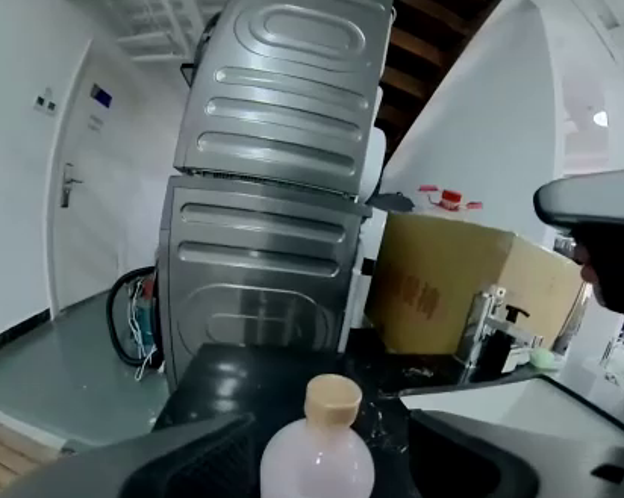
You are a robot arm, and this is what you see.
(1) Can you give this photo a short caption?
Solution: Gripper at a dark counter beside stacked metal appliances
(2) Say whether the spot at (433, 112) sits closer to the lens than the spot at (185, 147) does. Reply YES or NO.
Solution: NO.
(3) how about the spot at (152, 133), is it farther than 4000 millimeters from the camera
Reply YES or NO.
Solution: NO.
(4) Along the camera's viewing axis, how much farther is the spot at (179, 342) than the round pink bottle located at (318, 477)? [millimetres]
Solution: Around 480 millimeters deeper.
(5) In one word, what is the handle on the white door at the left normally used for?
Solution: Opening
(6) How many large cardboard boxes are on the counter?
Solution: There is one large cardboard box on the counter.
